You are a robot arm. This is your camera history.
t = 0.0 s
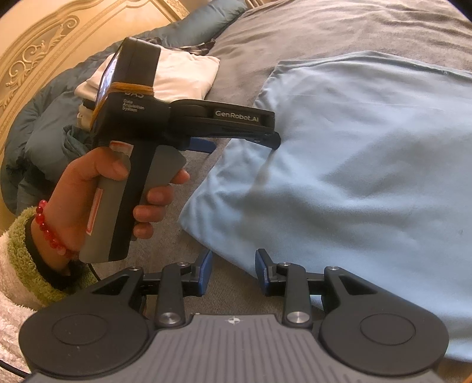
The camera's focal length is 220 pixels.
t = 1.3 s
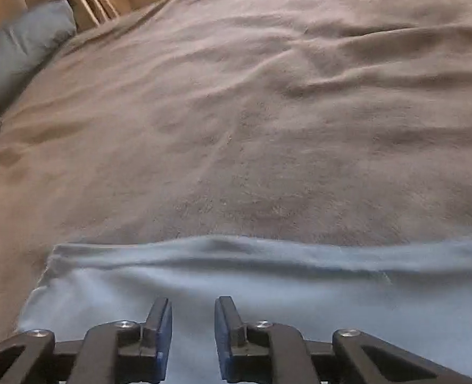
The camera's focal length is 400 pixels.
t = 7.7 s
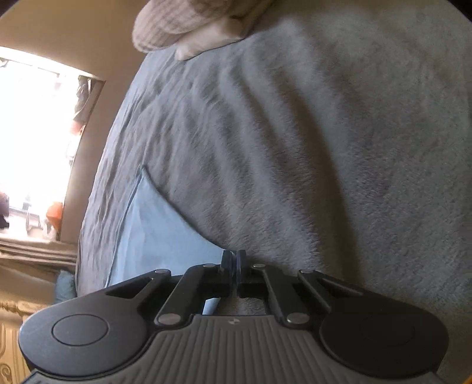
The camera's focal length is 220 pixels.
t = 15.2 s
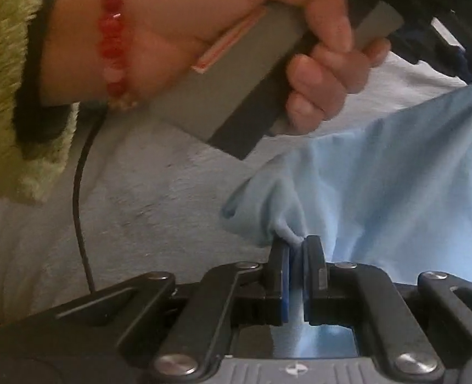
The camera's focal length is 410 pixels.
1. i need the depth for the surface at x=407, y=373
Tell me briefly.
That's 0.057 metres.
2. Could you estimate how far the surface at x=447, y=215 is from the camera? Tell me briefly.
0.226 metres from the camera.
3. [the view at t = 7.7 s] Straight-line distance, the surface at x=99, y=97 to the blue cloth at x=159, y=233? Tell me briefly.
Approximately 1.566 metres.
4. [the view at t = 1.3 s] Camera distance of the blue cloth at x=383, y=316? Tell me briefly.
Approximately 0.183 metres.
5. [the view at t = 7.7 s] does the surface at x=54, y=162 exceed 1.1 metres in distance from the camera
Yes
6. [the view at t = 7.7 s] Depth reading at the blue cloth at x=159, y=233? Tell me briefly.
0.264 metres or so.
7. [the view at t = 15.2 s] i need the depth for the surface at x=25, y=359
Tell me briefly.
Maybe 0.059 metres.
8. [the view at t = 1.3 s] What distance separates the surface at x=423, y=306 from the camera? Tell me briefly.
Estimated at 0.179 metres.
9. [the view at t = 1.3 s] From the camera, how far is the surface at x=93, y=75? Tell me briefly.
Around 0.650 metres.
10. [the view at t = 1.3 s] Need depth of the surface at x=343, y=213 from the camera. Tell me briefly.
That's 0.244 metres.
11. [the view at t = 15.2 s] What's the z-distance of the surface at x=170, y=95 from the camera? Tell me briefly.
Maybe 0.160 metres.
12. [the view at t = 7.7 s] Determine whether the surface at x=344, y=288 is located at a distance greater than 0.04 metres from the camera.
Yes
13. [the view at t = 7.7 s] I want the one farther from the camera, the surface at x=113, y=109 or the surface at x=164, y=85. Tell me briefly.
The surface at x=113, y=109 is the farther one.
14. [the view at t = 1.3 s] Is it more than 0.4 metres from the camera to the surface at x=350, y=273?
No
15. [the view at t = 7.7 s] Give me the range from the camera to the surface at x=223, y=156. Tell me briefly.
0.211 metres, roughly.
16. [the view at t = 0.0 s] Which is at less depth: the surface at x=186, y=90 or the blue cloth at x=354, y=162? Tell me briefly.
Going with the blue cloth at x=354, y=162.
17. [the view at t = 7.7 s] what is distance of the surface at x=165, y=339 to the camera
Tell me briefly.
The camera is 0.047 metres from the surface at x=165, y=339.
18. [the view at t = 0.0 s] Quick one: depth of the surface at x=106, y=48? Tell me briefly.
I'd say 0.716 metres.
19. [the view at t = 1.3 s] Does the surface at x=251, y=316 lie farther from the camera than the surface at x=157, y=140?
No
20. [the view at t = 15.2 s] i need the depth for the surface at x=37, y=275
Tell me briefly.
About 0.272 metres.
